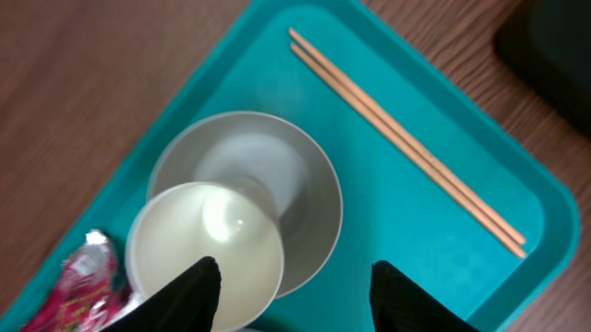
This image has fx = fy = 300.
**Out of pixel (20, 77) and pixel (312, 264), which one is the farther away?**
Pixel (20, 77), by depth.

**Can you tell how far pixel (307, 239) is from the camera?**
The camera is 21.3 centimetres from pixel (307, 239).

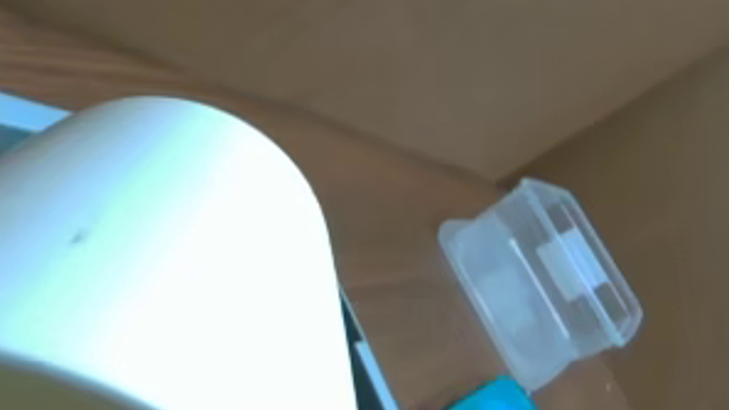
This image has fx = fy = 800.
**Out of pixel (614, 217) and pixel (499, 283), which one is the farther away?**
Pixel (614, 217), by depth.

**Can you tell how far pixel (671, 55) is from the camera?**
The camera is 106.7 centimetres from pixel (671, 55).

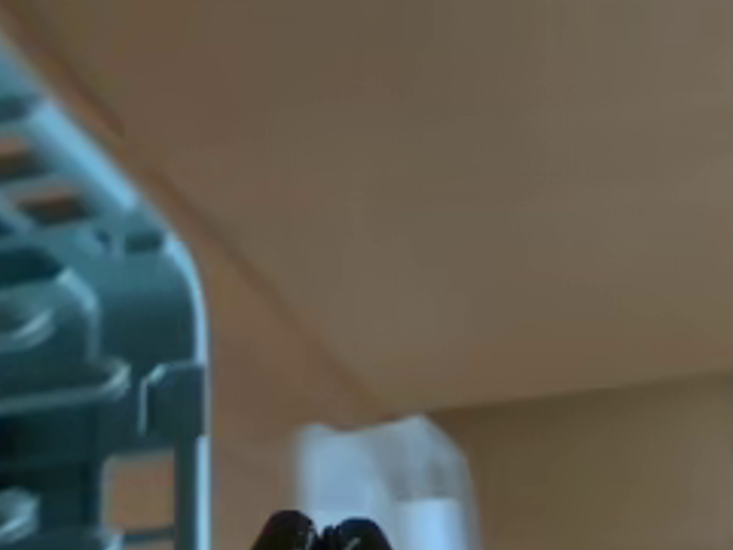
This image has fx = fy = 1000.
**Out of pixel (62, 432) and pixel (594, 352), which one is the farther away?**
Pixel (594, 352), by depth.

**Can you tell how far pixel (178, 169) is from the camera?**
The camera is 65.7 centimetres from pixel (178, 169).

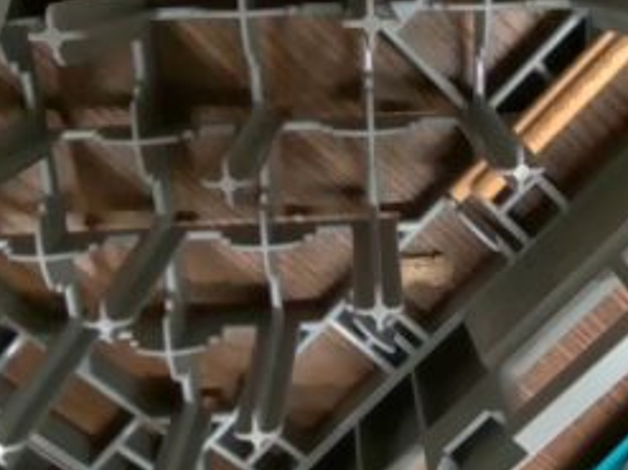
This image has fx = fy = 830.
**Can you tell how far pixel (275, 168) is from the camera?**
The camera is 30.1 centimetres from pixel (275, 168).

